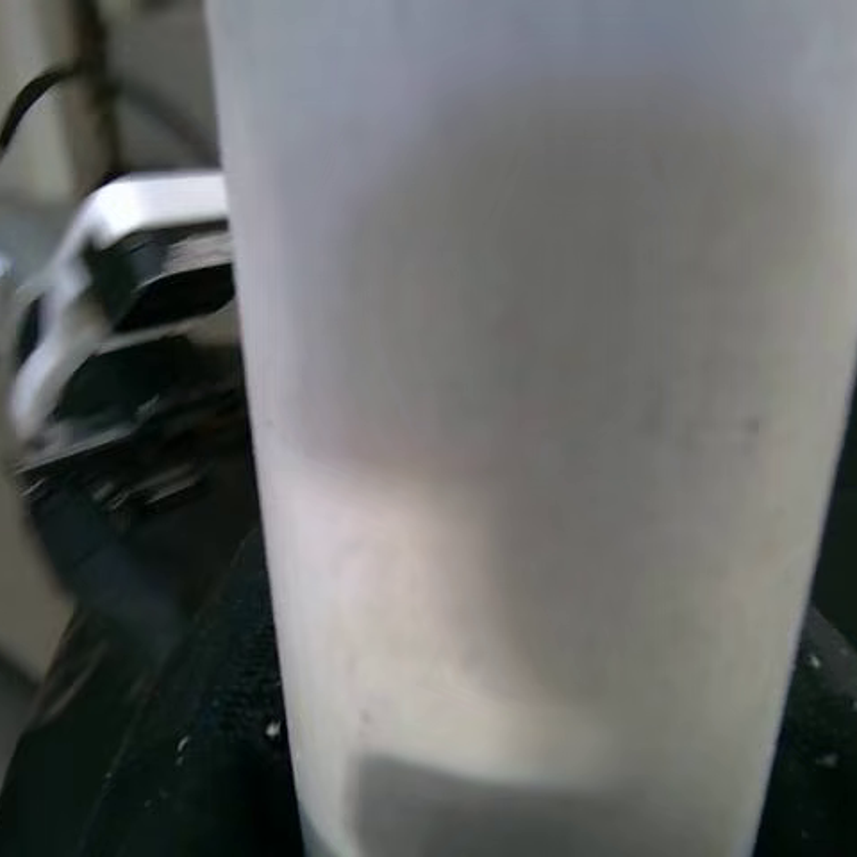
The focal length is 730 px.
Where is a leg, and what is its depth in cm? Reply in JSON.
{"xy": [561, 445], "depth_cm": 5.2}
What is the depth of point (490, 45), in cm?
4.4
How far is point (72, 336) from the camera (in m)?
0.21
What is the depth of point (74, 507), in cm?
19.5
